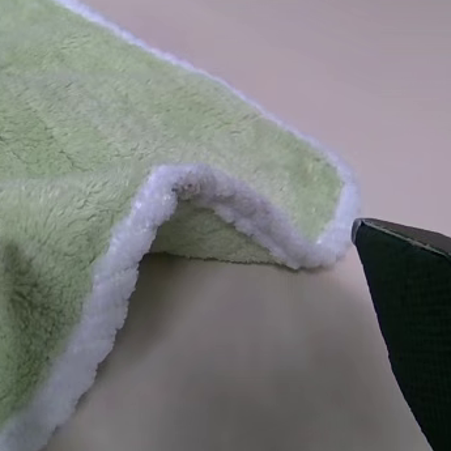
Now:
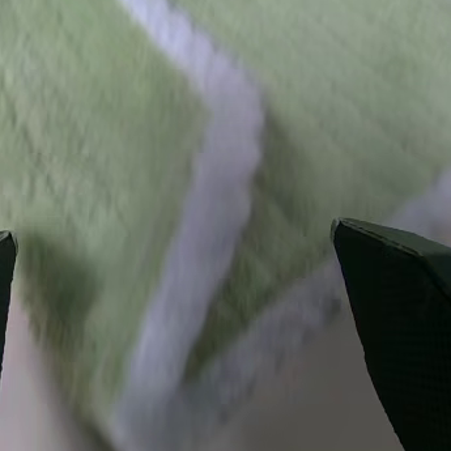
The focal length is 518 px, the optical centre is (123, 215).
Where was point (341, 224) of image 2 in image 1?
on the gripper
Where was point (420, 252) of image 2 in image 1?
on the gripper
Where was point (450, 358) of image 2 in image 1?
on the gripper
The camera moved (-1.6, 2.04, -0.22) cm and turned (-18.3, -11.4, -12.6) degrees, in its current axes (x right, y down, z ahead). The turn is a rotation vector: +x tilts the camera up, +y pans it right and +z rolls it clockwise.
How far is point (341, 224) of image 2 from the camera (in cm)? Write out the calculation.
Match in image 1: it moves with the camera, so can't triangulate
Estimated depth ≈ 9.5 cm
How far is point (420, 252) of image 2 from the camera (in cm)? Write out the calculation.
Match in image 1: it moves with the camera, so can't triangulate
Estimated depth ≈ 7.5 cm
